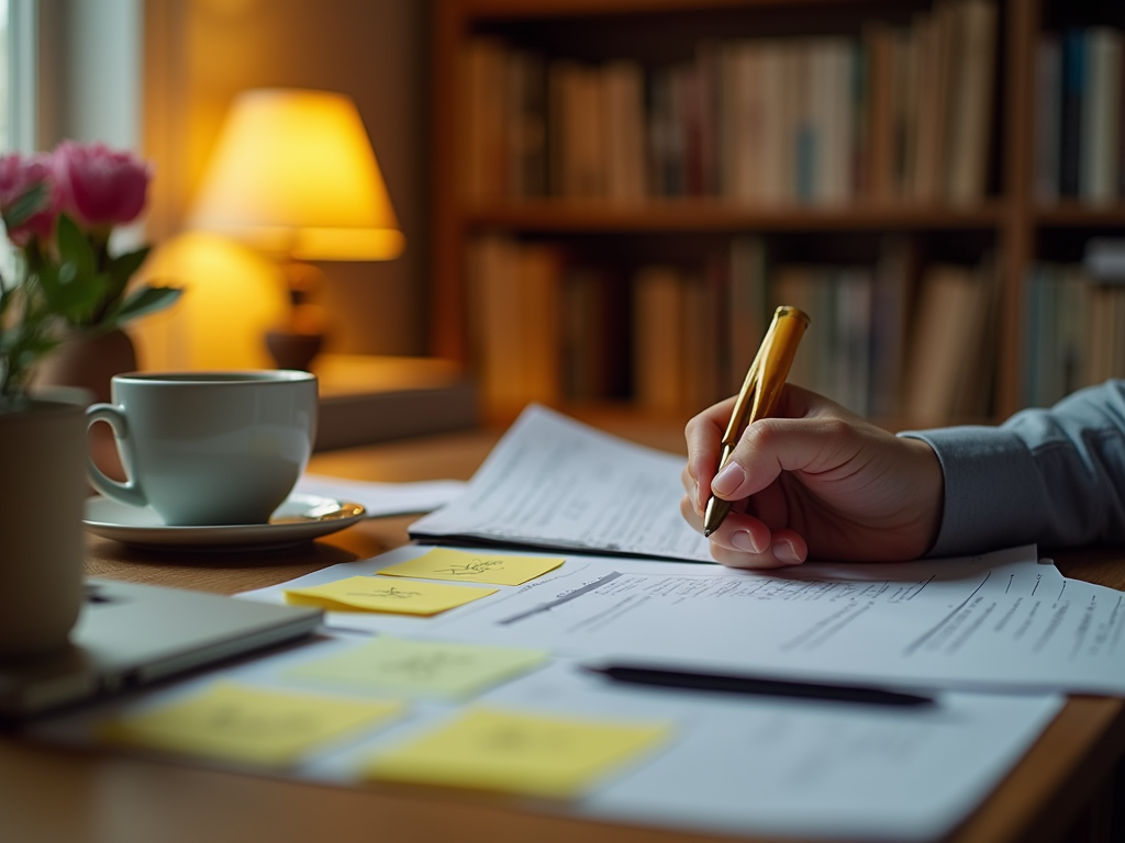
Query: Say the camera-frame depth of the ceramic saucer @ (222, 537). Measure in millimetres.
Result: Roughly 955 mm.
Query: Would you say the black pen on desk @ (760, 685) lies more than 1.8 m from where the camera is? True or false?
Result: False.
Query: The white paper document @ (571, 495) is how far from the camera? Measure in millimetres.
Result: Roughly 1125 mm.
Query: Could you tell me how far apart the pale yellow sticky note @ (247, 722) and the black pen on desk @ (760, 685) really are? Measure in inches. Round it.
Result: Roughly 7 in.
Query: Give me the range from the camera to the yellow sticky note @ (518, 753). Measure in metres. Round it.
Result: Roughly 0.66 m.
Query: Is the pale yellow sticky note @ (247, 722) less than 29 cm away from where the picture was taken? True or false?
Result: False.
